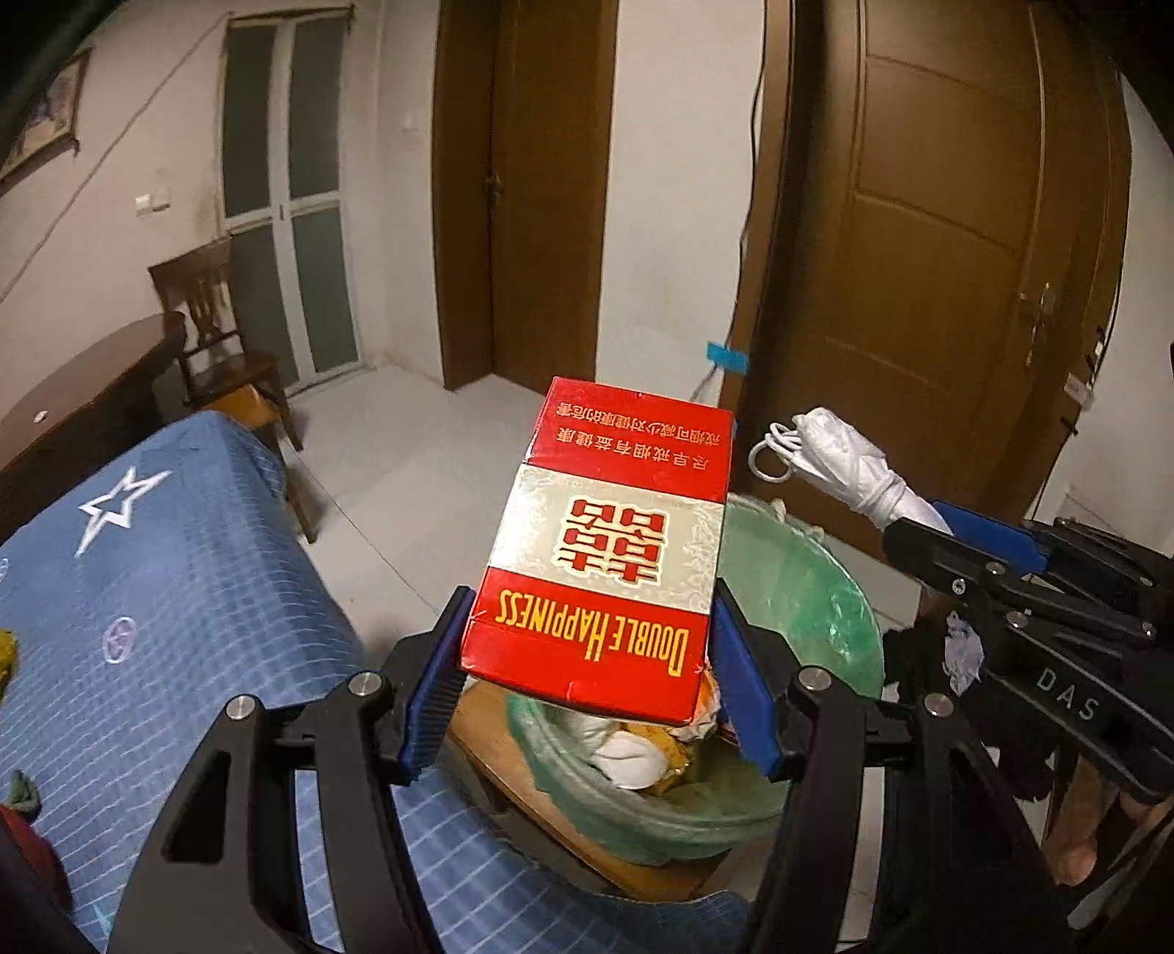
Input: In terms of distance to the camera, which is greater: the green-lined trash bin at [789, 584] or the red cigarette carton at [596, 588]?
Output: My answer is the green-lined trash bin.
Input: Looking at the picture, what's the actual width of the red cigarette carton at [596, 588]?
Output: My estimate is 0.057 metres.
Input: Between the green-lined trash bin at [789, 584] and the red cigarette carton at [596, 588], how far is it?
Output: Just about 0.288 metres.
